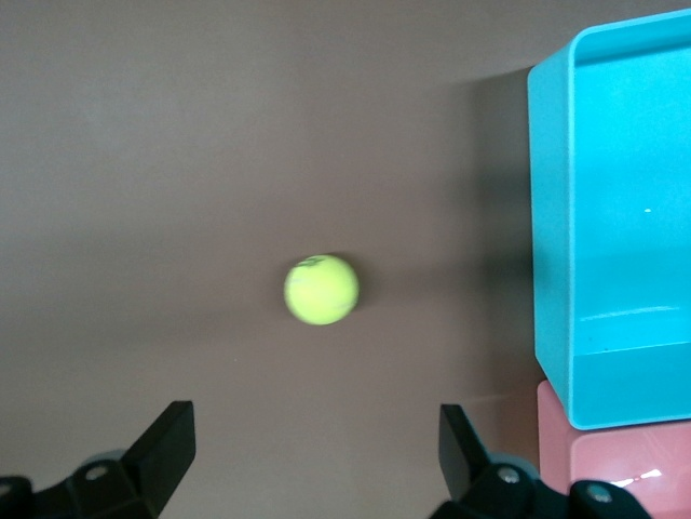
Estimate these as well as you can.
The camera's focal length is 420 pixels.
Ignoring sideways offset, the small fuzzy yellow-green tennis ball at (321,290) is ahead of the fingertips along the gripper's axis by 0.226 m.
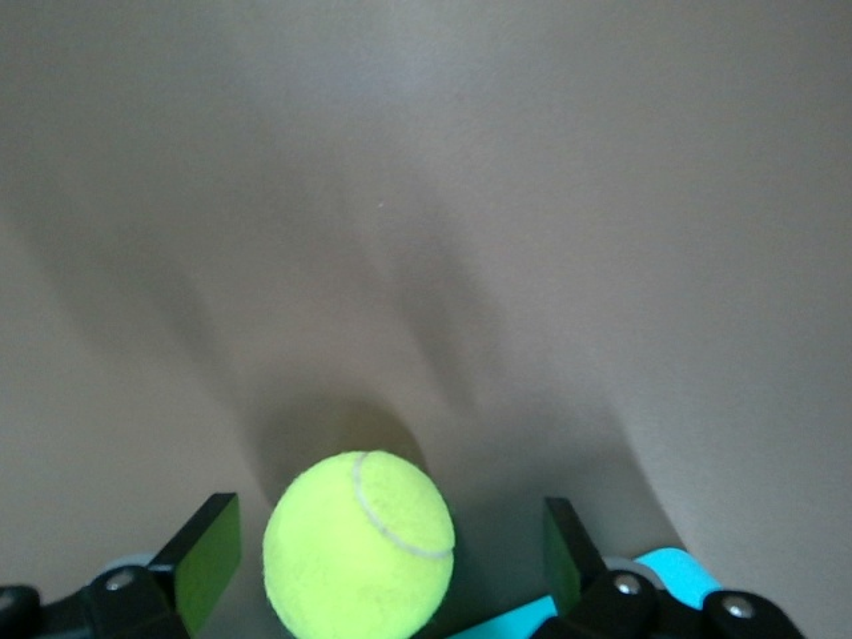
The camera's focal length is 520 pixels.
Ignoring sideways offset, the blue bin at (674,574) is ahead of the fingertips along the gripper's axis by 0.028 m.
